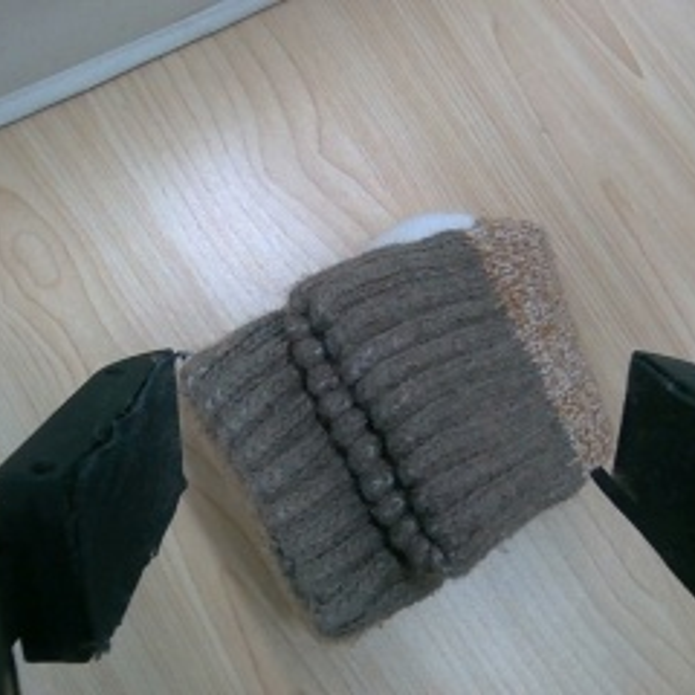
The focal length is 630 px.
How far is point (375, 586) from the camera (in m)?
0.152
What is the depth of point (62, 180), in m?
0.243
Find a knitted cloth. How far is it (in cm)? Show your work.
Location: (398, 403)
Edge pixels: (340, 268), (492, 548)
Apparent size = √((492 − 340)² + (548 − 268)²) = 319 px
Real size ≈ 7.9 cm
Distance from the camera = focal length × real size ÷ apparent size = 630 × 7.9 ÷ 319 = 15.6 cm
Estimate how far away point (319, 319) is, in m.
0.154
